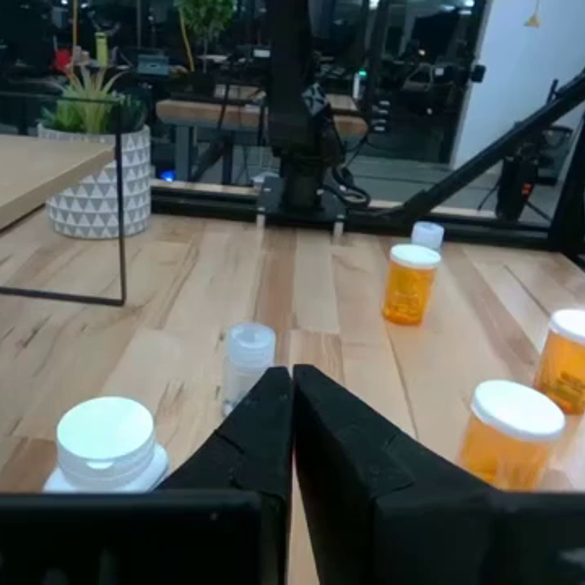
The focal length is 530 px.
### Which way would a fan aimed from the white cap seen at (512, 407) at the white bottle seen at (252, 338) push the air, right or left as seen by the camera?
left

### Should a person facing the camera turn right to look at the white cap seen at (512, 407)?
no

